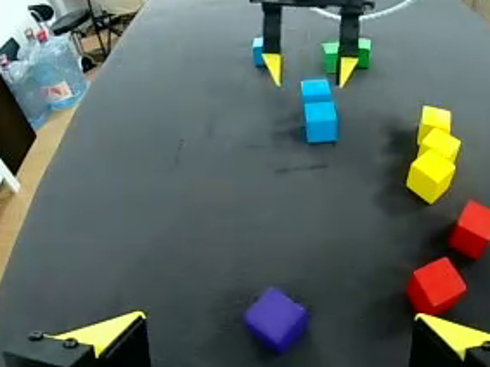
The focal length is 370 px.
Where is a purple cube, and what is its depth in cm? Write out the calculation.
Pixel: (276, 319)
Edges: (259, 340), (294, 301)
Span in pixels = √((294 - 259)² + (340 - 301)²) = 52 px
Physical span ≈ 3.4 cm
Distance from the camera = focal length · physical span / span in pixels = 370 · 3.4 / 52 = 24.2 cm
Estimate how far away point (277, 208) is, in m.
0.323
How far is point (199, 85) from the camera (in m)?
0.470
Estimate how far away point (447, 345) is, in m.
0.081
